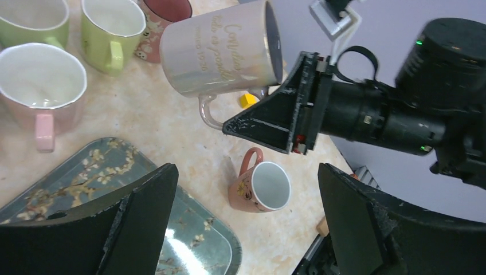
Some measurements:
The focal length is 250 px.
> Can you say whether moving the gripper left would take it away from the pink mug at (x=166, y=11)?
no
> Which horizontal direction in the frame should the gripper slide to get away from the blossom-patterned tray at (x=201, y=248)?
right
> In the image, does the blossom-patterned tray at (x=201, y=248) appear up or down from the pink mug at (x=166, y=11)?
down
